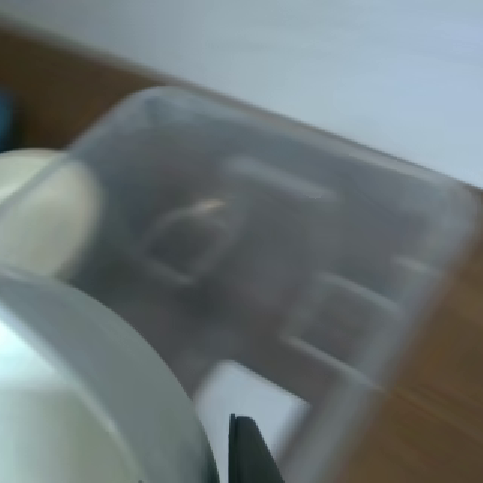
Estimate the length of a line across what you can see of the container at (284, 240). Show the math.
True size: about 31.4 cm
Opposite edges: (70, 149), (401, 357)
Size in the image = sqrt((401 - 70)^2 + (357 - 149)^2) = 391 px
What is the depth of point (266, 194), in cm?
41.9
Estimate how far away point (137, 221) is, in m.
0.491
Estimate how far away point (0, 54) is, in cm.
79.0
